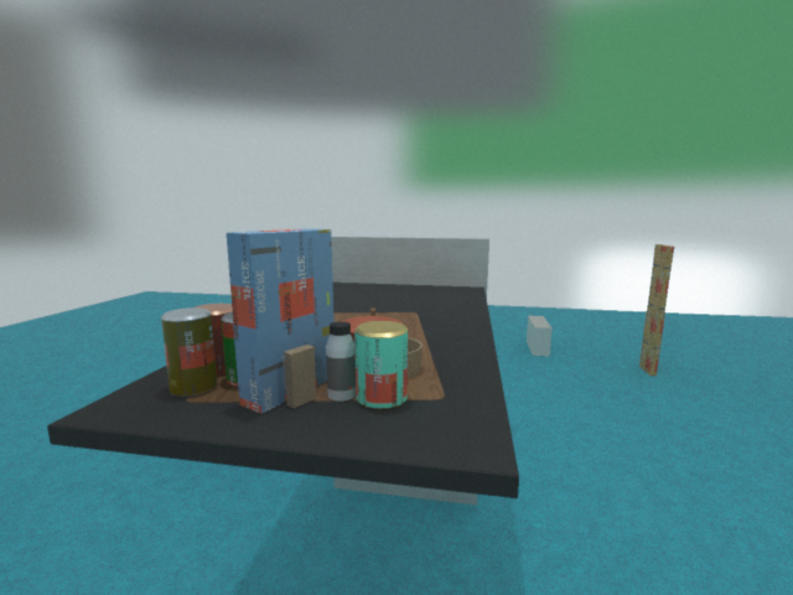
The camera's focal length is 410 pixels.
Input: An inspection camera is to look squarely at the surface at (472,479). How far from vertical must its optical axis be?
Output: 90 deg
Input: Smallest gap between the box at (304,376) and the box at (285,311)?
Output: 0.9 cm
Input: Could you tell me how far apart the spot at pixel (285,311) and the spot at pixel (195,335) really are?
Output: 14.0 cm
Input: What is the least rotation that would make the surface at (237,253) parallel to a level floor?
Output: 90 deg
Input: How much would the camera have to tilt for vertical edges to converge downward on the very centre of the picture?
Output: 78 deg
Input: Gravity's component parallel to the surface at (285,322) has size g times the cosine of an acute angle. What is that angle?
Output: 0 deg
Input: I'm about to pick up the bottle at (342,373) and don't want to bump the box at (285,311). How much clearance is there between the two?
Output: 3.0 cm
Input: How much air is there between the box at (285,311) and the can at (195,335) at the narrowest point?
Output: 7.1 cm
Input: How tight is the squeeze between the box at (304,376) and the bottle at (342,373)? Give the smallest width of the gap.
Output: 1.7 cm
